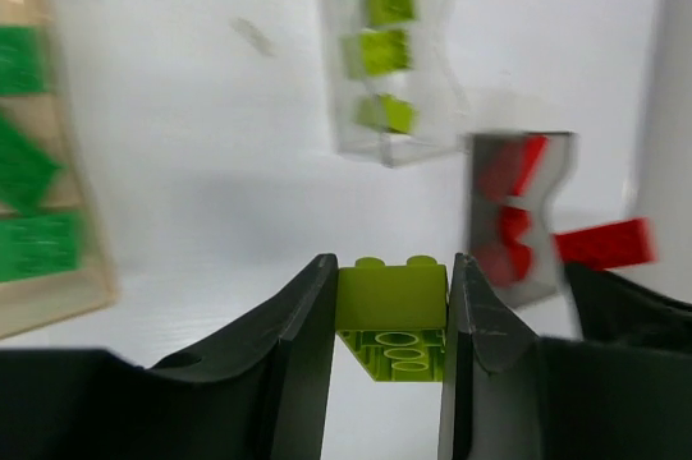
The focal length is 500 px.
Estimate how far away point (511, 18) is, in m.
0.483
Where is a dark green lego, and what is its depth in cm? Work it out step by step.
Position in the image: (14, 55)
Edges: (16, 26), (16, 93)
Size in pixels = 93 − 26 = 67 px
Physical size ≈ 3.1 cm
Depth = focal length × physical size ÷ size in pixels = 500 × 3.1 ÷ 67 = 23.1 cm
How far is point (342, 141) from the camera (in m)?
0.384
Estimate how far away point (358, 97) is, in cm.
38.8
